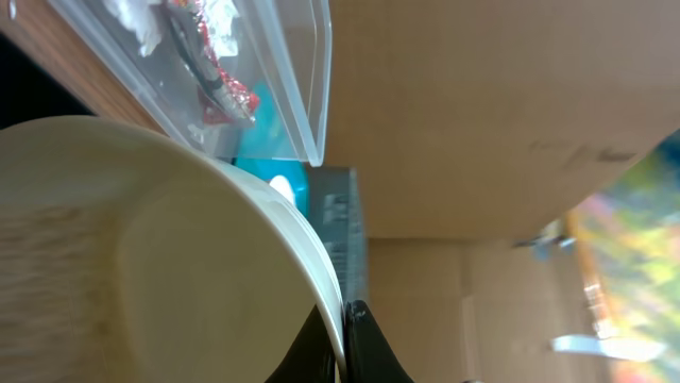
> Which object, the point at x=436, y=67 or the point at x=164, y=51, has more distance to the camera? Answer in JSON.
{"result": "point at x=436, y=67"}
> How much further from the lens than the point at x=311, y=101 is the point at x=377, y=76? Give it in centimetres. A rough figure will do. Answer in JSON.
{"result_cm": 28}
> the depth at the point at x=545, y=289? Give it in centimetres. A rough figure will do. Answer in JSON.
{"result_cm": 120}
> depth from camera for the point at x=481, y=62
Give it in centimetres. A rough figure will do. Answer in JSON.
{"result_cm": 56}
